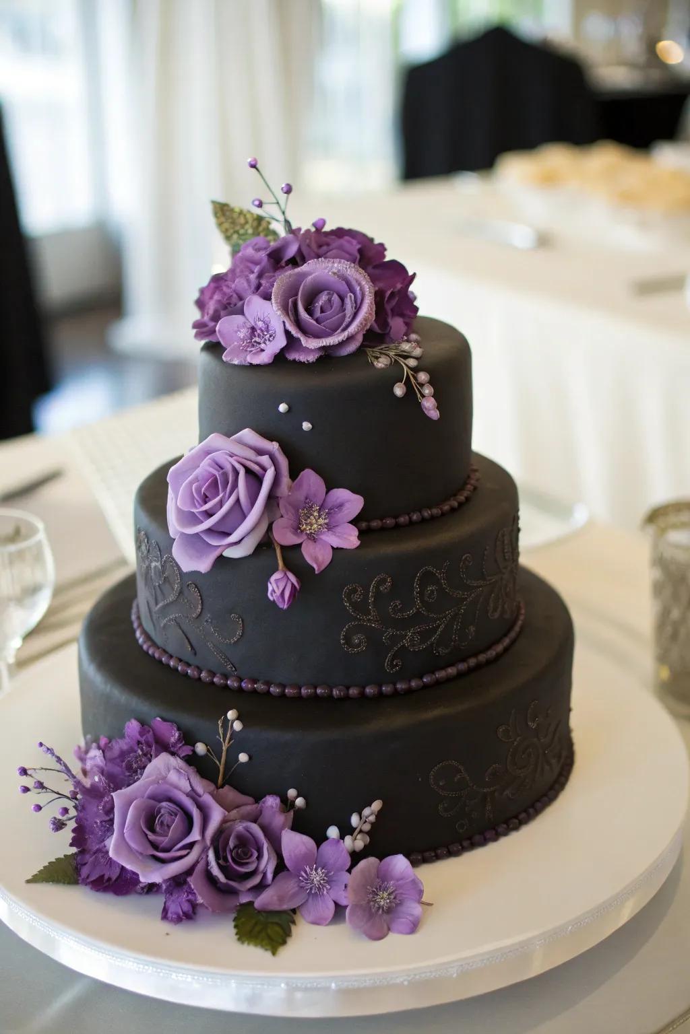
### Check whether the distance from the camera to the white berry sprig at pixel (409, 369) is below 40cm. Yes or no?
No.

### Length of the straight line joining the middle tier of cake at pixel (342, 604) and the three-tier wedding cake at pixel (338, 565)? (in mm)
Between the middle tier of cake at pixel (342, 604) and the three-tier wedding cake at pixel (338, 565), the distance is 23mm.

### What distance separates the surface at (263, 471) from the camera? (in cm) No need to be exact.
The surface at (263, 471) sits 91cm from the camera.

